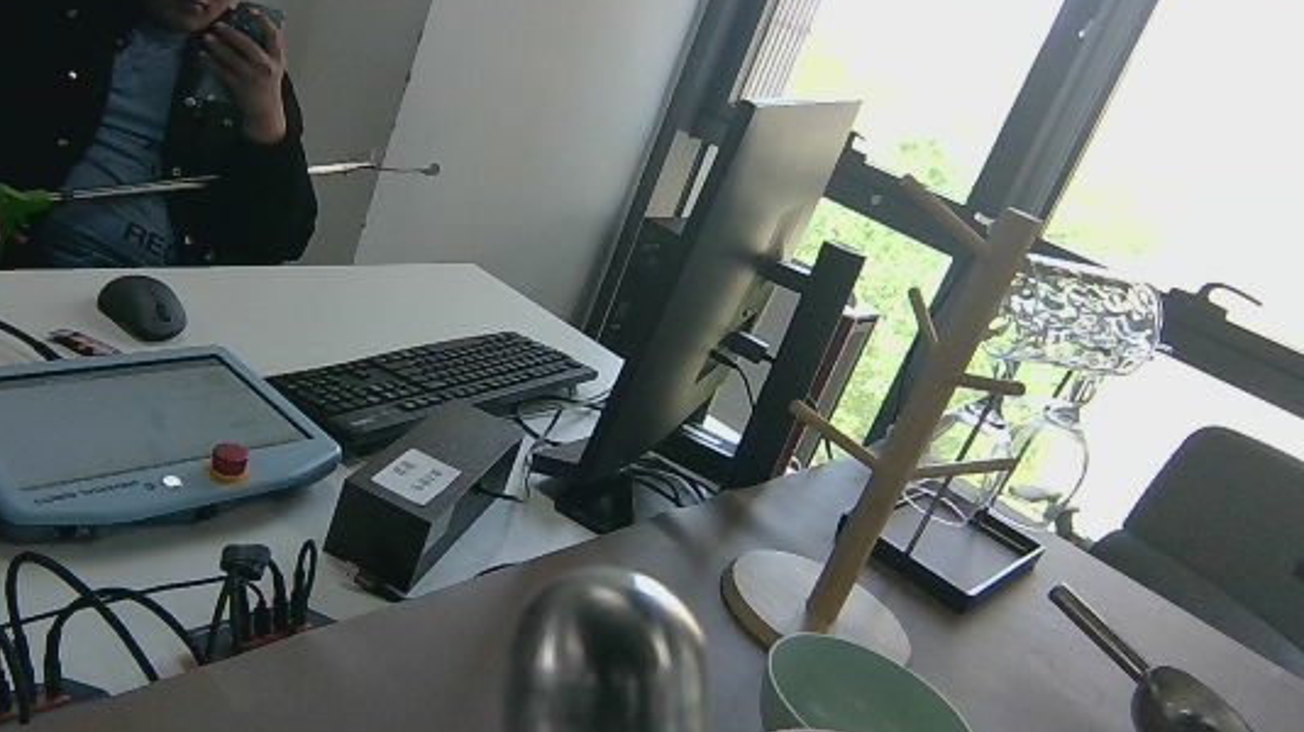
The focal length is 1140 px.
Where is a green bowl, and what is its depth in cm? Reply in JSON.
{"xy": [829, 681], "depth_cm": 72.9}
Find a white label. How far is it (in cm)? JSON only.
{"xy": [416, 474], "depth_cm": 94.3}
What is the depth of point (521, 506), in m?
1.098
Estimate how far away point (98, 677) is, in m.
0.698
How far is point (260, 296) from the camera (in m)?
1.350
